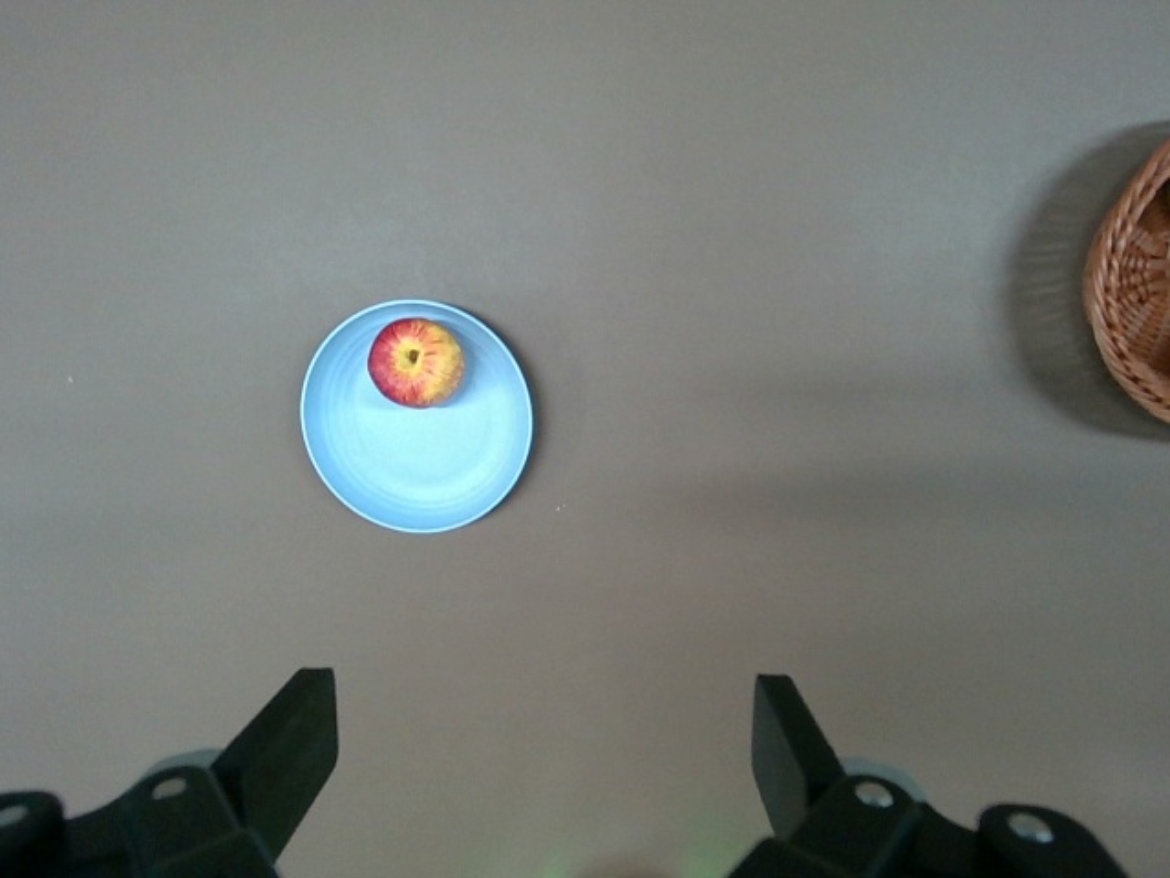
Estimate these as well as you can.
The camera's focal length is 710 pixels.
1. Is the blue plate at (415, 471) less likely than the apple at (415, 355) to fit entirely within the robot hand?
yes
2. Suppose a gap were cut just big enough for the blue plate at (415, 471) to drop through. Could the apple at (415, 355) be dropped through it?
yes
